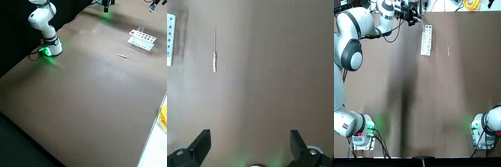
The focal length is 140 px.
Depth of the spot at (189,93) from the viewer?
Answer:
approximately 25.7 inches
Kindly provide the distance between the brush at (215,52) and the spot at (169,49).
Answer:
approximately 7.6 inches
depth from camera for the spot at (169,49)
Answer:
approximately 23.8 inches
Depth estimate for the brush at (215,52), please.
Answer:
approximately 24.1 inches
